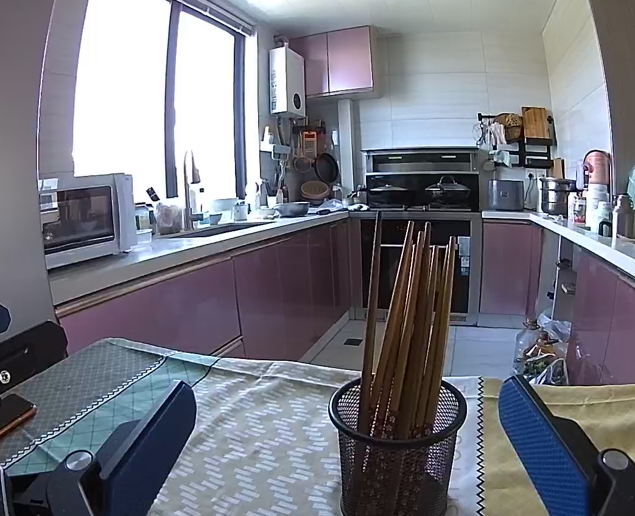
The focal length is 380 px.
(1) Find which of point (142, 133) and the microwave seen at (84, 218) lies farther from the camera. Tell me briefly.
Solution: Probably point (142, 133).
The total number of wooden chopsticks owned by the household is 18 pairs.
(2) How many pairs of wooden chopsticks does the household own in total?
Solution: The household owns 18 pairs of wooden chopsticks in total.
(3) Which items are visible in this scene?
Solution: The items in view include a microwave, a window, a sink faucet, purple cabinets, a stove with cookware, a wall-mounted white appliance, a patterned tablecloth, and a black mesh holder containing wooden chopsticks.
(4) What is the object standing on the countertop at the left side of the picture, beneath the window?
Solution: It is a white microwave oven.
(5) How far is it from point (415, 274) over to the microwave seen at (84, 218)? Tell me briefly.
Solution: About 100.8 cm, straight-line.
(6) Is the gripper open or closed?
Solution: The gripper is open, with its two fingers spread widely apart.
